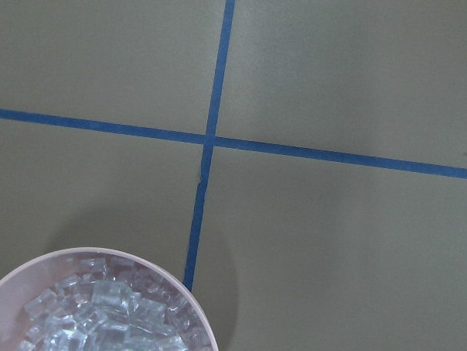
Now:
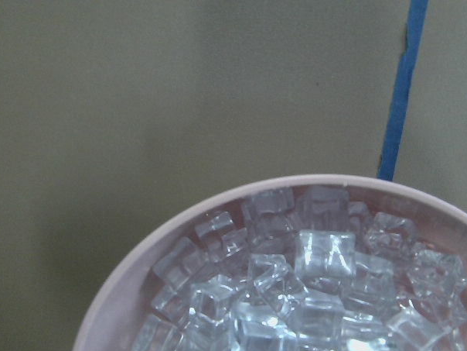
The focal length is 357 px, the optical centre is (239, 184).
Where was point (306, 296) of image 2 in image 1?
[105, 322]
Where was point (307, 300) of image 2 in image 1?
[104, 324]
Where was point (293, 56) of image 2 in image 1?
[136, 185]
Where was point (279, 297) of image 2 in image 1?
[92, 324]
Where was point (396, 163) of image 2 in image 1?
[197, 249]
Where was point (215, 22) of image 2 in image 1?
[93, 166]
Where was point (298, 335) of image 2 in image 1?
[101, 348]
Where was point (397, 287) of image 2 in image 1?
[167, 321]
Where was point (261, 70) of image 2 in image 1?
[117, 192]
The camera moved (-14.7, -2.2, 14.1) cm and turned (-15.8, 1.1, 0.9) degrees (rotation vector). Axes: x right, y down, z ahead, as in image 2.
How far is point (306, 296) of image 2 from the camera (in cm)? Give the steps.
In image 1: (105, 322)
Lens distortion: small
With the camera's turn undone = (105, 322) rotated by (15.8, -1.1, -0.9) degrees = (107, 220)
Shift in x = 107 - 306 = -199 px
Pixels from centre = 107 - 239 = -132 px
Depth = (focal length * move right - pixels from centre * move ahead) / shift = (357 * (-14.7) - (-132) * 14.1) / (-199) = (-5247.9 - (-1861.2)) / (-199) = -3386.7 / (-199) = 17.0 cm
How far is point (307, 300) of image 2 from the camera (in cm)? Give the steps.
In image 1: (104, 324)
Lens distortion: small
With the camera's turn undone = (104, 324) rotated by (15.8, -1.1, -0.9) degrees = (107, 222)
Shift in x = 107 - 307 = -200 px
Pixels from centre = 107 - 239 = -132 px
Depth = (focal length * move right - pixels from centre * move ahead) / shift = (357 * (-14.7) - (-132) * 14.1) / (-200) = (-5247.9 - (-1861.2)) / (-200) = -3386.7 / (-200) = 16.9 cm
